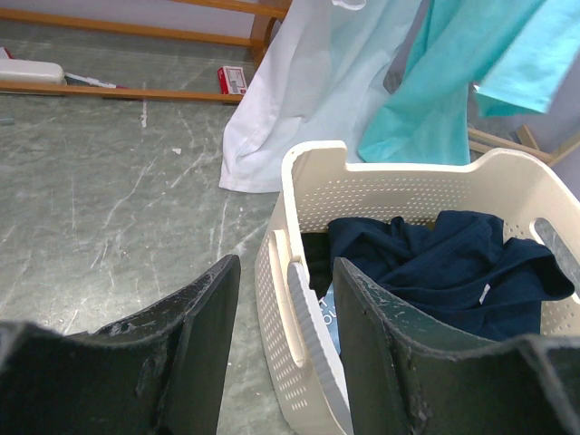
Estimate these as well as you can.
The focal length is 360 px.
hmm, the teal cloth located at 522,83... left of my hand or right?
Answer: right
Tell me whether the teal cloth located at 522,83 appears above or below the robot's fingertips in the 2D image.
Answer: above
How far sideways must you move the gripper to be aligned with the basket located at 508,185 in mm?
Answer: 288 mm to the right
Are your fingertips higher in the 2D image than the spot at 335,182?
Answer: no
